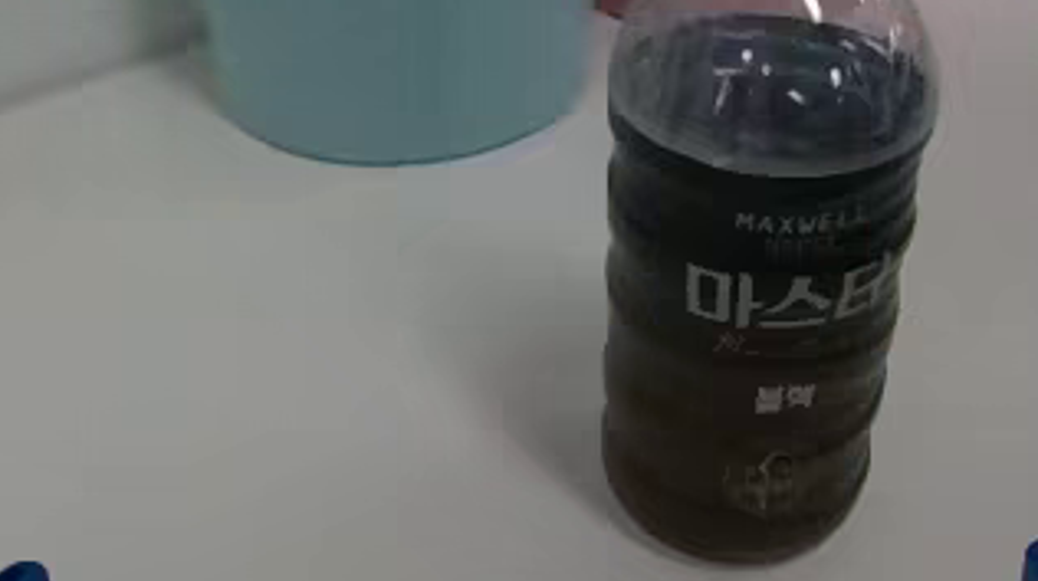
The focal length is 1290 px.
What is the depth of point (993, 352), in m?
0.374
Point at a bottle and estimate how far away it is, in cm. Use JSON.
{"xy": [770, 211], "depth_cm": 25.3}
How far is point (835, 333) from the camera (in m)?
0.273
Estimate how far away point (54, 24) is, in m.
0.508
